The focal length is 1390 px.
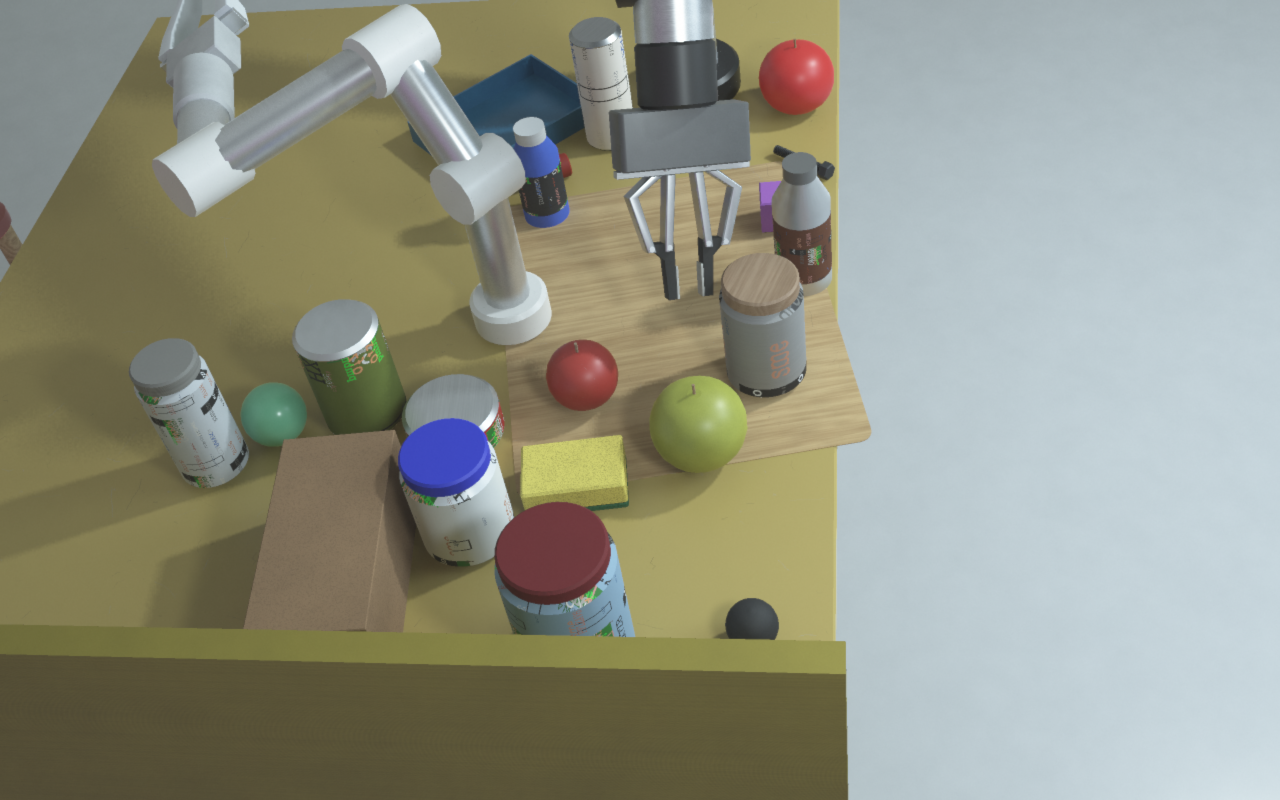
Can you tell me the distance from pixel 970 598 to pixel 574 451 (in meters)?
0.843

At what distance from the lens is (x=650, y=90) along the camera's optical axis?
110.3cm

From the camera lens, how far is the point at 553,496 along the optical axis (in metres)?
1.130

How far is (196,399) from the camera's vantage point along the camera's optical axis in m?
1.142

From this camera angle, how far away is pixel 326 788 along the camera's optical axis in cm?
88.5

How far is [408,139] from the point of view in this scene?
1533 mm

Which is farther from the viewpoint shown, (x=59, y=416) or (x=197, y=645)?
(x=59, y=416)

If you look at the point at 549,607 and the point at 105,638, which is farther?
the point at 549,607

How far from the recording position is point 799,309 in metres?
1.150

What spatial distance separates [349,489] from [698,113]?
1.332ft

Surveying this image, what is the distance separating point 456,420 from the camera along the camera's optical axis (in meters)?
1.092

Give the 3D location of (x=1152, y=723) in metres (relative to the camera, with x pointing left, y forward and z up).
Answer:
(-0.612, 1.662, -0.386)

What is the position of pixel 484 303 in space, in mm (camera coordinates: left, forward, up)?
(143, 1283, 89)

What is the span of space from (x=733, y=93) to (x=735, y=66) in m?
0.028

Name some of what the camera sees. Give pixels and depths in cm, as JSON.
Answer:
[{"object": "can", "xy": [349, 367], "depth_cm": 116.3}, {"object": "sponge", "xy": [576, 473], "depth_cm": 113.7}]

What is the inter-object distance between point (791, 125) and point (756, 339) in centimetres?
40.3

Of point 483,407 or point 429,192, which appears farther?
point 429,192

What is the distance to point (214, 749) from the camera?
860mm
